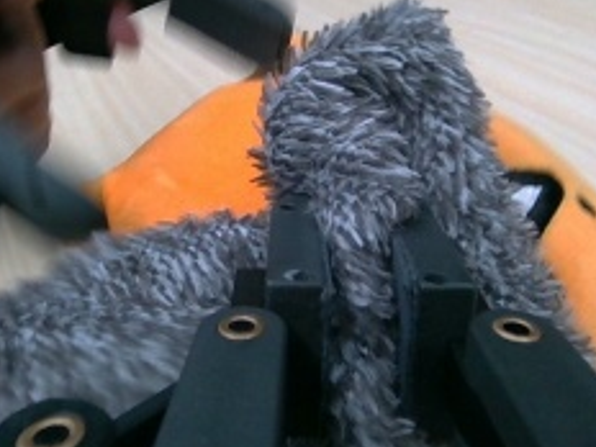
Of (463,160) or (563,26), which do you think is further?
(563,26)

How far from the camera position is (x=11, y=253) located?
282 millimetres

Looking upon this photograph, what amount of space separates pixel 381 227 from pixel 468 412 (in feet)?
0.099

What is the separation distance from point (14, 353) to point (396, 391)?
0.059m

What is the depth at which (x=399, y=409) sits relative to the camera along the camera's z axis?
0.271ft

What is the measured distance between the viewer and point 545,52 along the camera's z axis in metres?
0.321

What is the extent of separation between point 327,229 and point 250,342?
27 mm

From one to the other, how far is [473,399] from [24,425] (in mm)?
50

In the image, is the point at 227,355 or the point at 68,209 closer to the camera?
the point at 227,355

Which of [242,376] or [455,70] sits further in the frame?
[455,70]

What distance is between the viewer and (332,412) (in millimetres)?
82

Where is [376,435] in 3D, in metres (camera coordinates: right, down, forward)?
(0.011, 0.030, 0.081)

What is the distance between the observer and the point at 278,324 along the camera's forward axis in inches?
2.73

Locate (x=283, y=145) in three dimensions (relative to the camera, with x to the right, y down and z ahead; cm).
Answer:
(-0.2, -1.3, 9.5)

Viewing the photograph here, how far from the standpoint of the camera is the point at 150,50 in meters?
0.435

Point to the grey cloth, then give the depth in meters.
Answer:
(373, 109), 0.096 meters

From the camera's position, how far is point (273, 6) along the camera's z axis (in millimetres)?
139

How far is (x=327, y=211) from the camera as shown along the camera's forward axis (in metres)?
0.090
